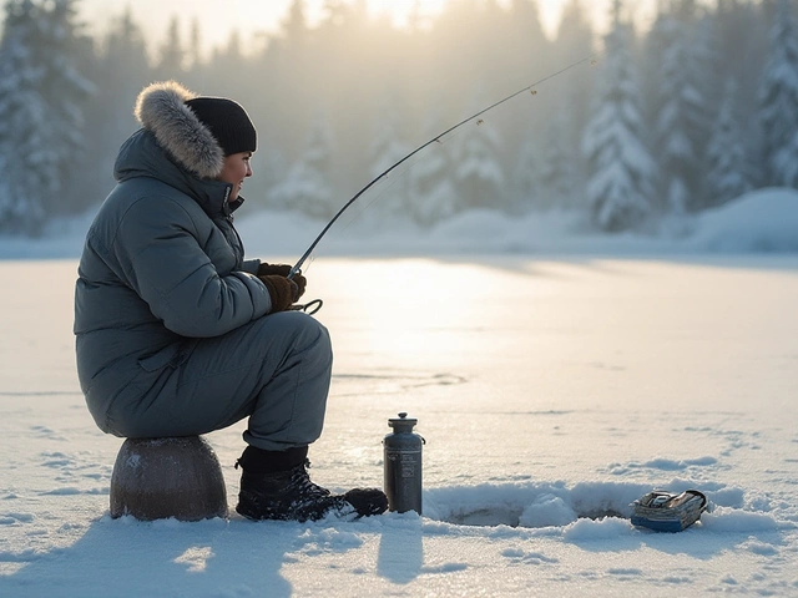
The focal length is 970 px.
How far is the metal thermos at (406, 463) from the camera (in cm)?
356.8
